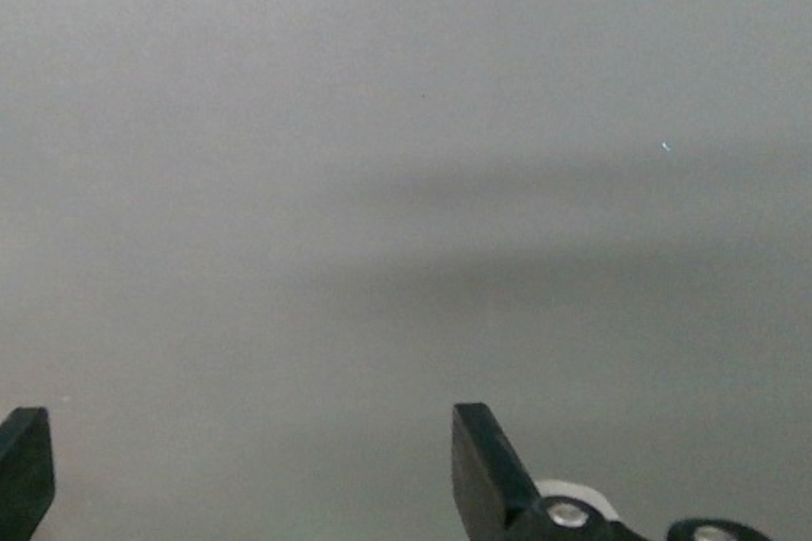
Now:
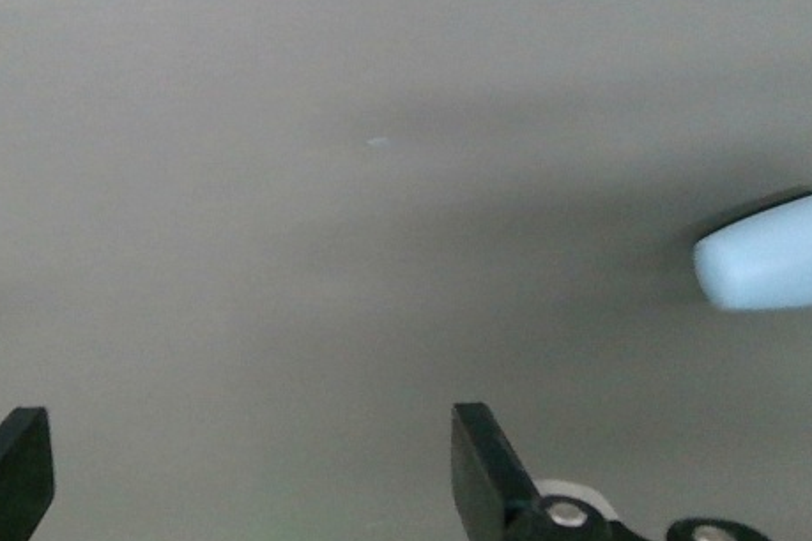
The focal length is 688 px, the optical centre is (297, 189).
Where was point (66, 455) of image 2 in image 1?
[329, 442]
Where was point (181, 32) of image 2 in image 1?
[503, 38]
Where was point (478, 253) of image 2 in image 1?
[757, 258]
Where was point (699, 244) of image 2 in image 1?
out of view
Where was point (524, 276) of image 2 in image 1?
[800, 282]
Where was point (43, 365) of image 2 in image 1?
[322, 351]
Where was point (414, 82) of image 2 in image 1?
[715, 91]
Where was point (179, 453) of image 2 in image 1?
[440, 445]
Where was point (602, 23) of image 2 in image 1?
out of view
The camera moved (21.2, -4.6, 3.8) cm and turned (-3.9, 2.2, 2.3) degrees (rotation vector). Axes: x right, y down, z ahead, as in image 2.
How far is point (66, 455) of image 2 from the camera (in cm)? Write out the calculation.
In image 1: (329, 442)
Lens distortion: small
Corrected for the turn = (329, 442) rotated by (3.9, -2.2, -2.3) degrees = (311, 389)
Disparity in x = 311 − 66 = 245 px
Pixels from centre = 311 − 297 = 14 px
Depth = (focal length × move right − pixels from centre × move ahead) ÷ disparity = (688 × 21.2 − 14 × 3.8) ÷ 245 = (14585.6 − 53.2) ÷ 245 = 14532.4 ÷ 245 = 59.3 cm
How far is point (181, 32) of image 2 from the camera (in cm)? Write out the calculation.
In image 1: (503, 38)
Lens distortion: small
Corrected for the turn = (503, 38) rotated by (3.9, -2.2, -2.3) degrees = (471, -18)
Disparity in x = 471 − 181 = 290 px
Pixels from centre = 471 − 297 = 174 px
Depth = (focal length × move right − pixels from centre × move ahead) ÷ disparity = (688 × 21.2 − 174 × 3.8) ÷ 290 = (14585.6 − 661.2) ÷ 290 = 13924.4 ÷ 290 = 48.0 cm
